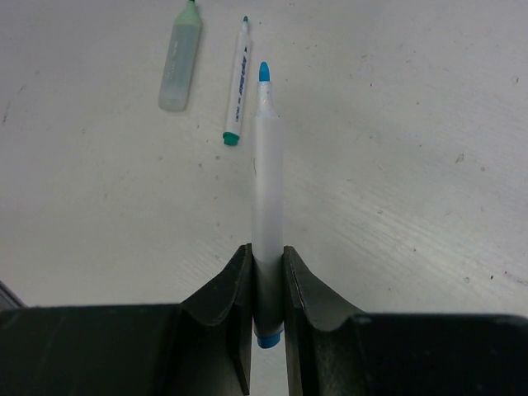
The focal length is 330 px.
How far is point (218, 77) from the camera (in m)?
0.267
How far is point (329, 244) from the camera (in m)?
0.221
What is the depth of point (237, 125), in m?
0.246
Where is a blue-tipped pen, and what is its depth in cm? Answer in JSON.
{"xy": [266, 165], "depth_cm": 11.7}
